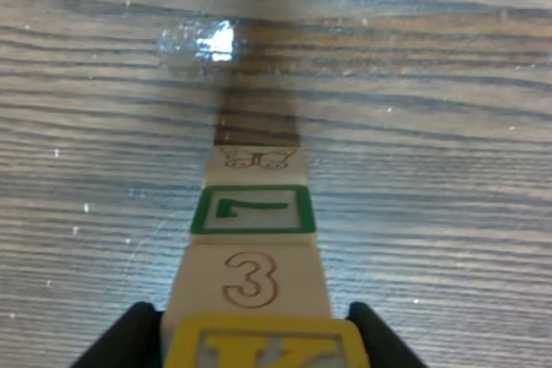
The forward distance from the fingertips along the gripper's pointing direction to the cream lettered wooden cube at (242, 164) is 6.2 cm.
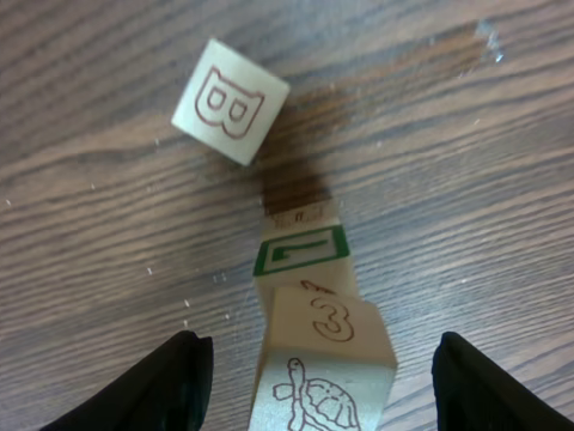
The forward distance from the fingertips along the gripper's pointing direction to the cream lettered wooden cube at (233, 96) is 5.8 cm.
